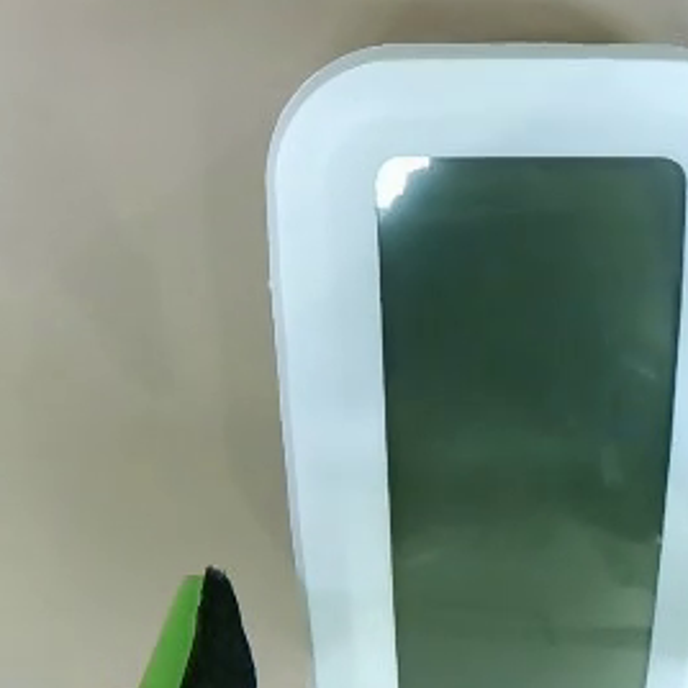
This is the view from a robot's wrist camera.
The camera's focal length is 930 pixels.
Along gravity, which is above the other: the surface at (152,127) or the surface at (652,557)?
surface at (652,557)
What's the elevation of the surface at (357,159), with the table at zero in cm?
4.5
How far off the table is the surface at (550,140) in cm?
4.6
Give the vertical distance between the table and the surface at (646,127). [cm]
4.6
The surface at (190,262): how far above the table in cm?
0.0
